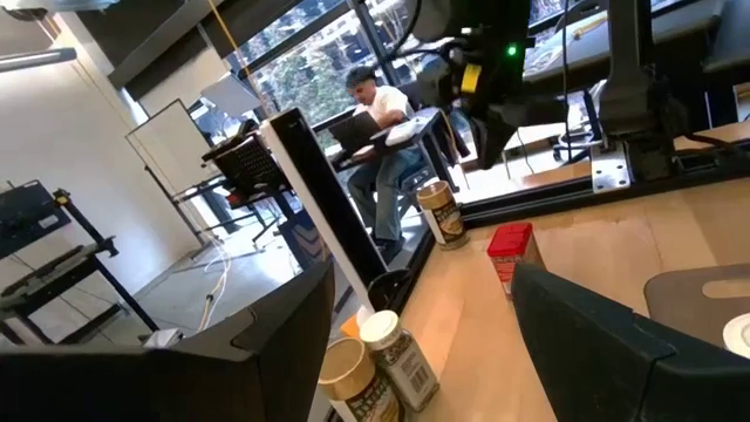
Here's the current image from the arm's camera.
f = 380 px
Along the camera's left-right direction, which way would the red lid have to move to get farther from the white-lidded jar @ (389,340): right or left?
Right.
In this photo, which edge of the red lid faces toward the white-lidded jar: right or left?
Left.
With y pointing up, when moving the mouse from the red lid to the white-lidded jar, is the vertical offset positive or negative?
Negative.
